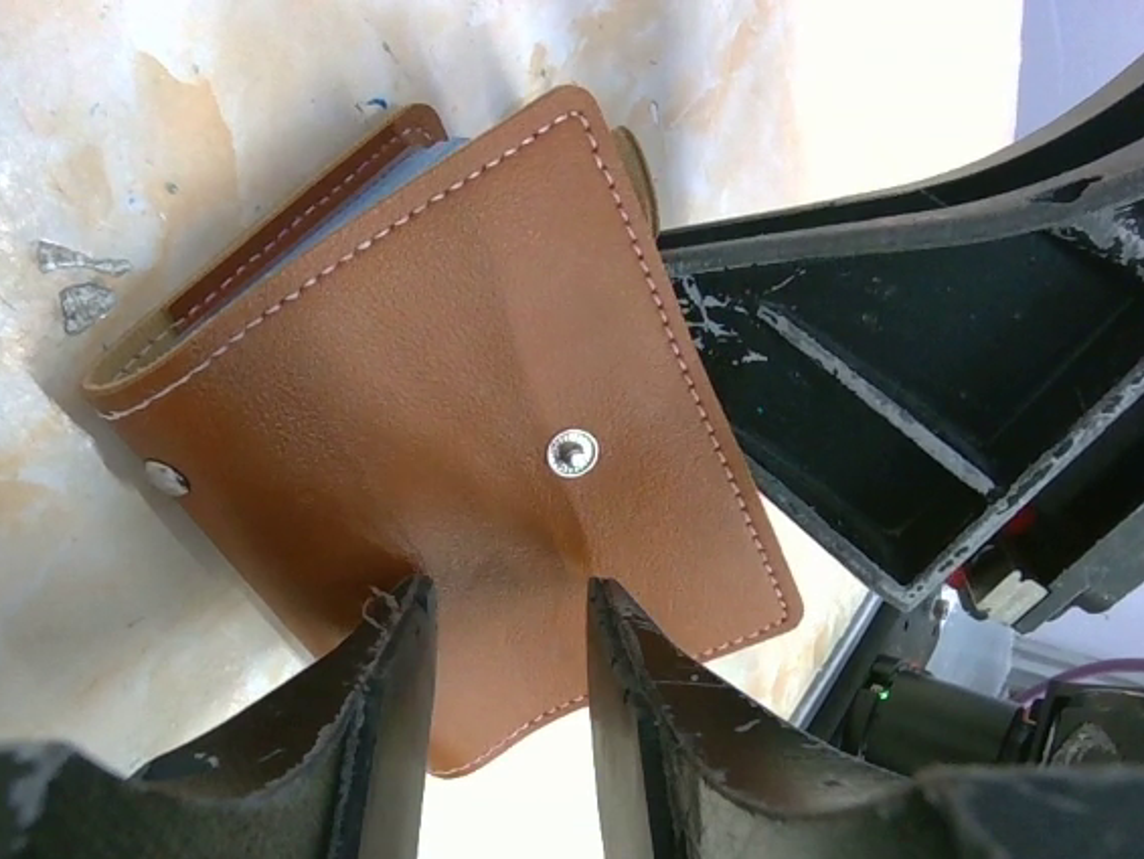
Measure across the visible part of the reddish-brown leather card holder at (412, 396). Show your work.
Real span ≈ 10.1 cm
Edge pixels: (314, 184), (552, 717)
Span in the image = √((552 - 314)² + (717 - 184)²) = 584 px
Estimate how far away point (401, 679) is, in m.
0.104
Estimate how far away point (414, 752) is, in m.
0.114
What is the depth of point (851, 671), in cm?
38.0
